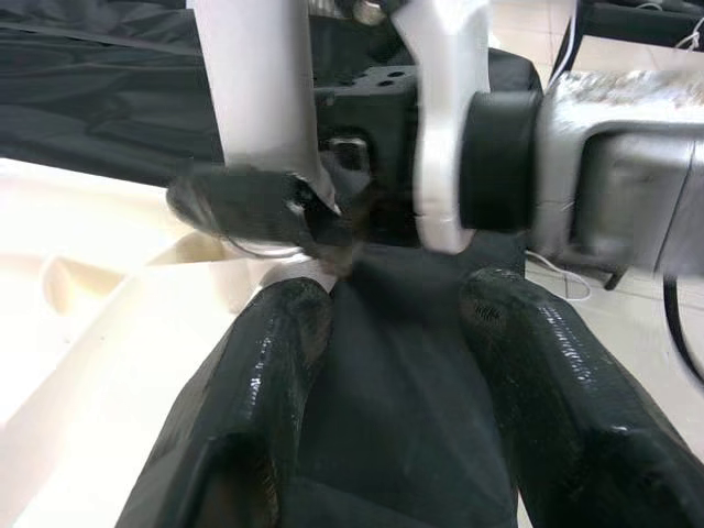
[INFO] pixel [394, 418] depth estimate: 17.1 cm.
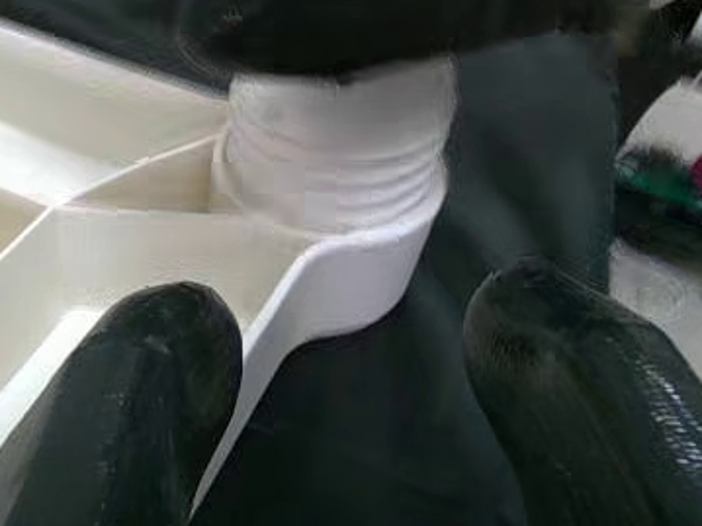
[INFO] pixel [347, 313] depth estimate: 18.6 cm.
